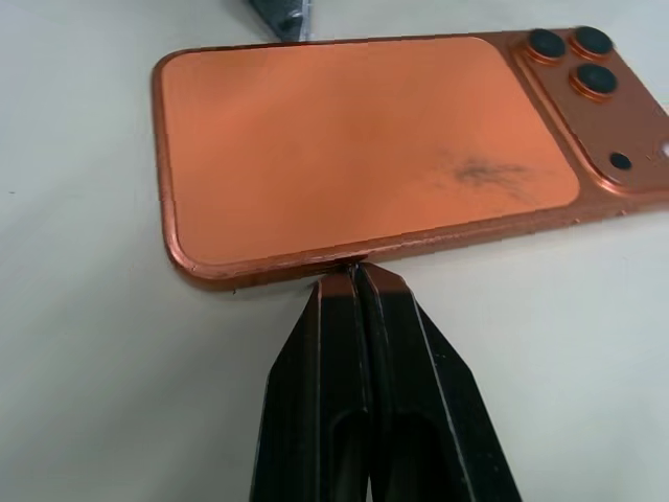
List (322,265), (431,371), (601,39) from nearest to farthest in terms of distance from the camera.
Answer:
(431,371)
(322,265)
(601,39)

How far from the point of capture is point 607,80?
0.136 m

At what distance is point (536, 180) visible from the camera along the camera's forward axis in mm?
116

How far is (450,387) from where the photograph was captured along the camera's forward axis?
0.060 meters

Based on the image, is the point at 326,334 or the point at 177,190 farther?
the point at 177,190

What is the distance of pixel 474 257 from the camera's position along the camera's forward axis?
115 mm

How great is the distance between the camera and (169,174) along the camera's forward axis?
0.099m

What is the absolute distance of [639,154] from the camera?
0.408 ft

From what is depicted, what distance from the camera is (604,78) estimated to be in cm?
13.6

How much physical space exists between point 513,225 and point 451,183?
0.020 metres

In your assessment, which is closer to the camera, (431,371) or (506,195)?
(431,371)

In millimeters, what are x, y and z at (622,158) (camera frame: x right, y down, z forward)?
(88, -27, 123)

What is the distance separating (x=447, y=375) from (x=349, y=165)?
0.199 feet

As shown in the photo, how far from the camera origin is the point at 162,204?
9.9cm

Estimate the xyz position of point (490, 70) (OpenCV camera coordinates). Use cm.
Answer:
(5.3, -5.9, 13.4)

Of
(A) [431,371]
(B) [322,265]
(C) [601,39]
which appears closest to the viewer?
(A) [431,371]

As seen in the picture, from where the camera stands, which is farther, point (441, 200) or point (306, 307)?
point (441, 200)

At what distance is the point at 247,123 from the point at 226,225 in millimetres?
28

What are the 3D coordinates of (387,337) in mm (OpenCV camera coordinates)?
(9, 14, 66)

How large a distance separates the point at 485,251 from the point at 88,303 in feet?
0.346

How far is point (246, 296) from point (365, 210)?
0.036 meters

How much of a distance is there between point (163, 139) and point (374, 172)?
0.181ft

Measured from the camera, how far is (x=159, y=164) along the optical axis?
10.2 cm
